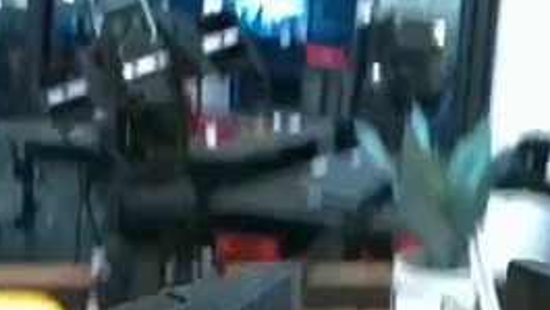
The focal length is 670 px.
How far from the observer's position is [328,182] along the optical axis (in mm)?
1133

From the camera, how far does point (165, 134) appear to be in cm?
66.4

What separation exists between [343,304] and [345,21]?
83.5cm

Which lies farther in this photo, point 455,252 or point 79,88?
point 455,252

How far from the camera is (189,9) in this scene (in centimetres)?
112.4

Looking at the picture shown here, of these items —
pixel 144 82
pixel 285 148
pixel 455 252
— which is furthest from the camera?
pixel 285 148

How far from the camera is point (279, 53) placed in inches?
52.66

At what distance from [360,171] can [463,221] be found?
0.508m

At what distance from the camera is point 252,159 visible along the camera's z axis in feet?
4.174

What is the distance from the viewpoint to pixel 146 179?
2.341ft

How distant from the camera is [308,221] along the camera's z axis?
3.452 feet

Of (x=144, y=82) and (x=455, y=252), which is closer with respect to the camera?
(x=144, y=82)

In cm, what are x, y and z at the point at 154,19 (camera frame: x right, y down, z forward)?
(-10.1, -11.5, 59.4)

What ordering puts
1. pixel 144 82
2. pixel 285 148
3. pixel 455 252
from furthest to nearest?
pixel 285 148 → pixel 455 252 → pixel 144 82

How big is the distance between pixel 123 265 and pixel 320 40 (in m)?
0.823

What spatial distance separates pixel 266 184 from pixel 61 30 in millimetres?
532

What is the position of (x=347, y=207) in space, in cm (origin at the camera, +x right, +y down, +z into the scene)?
(11.6, 8.2, 105.0)

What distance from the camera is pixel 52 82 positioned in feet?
2.023

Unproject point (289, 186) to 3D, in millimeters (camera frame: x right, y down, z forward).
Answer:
(29, 57, 1226)

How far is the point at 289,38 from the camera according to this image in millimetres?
1350

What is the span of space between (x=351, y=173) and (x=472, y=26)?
39.9 centimetres
